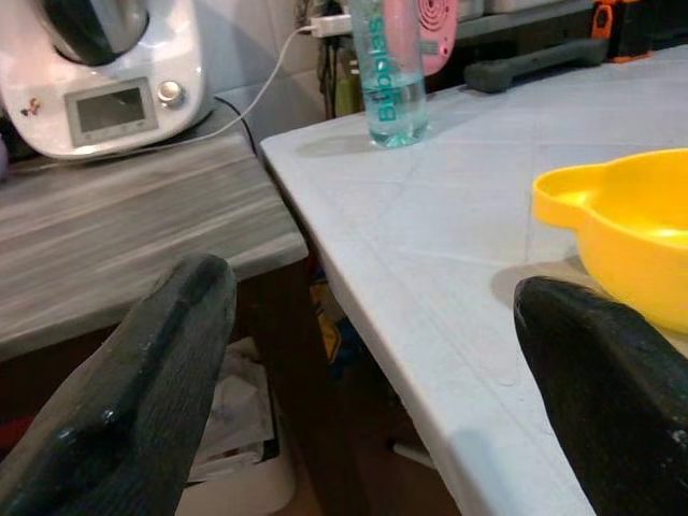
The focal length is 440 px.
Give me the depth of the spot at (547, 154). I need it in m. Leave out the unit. 0.383
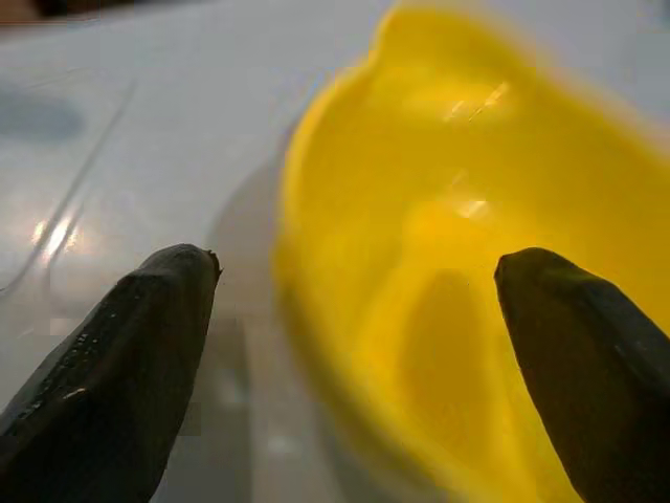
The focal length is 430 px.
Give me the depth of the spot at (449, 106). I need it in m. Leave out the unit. 0.147
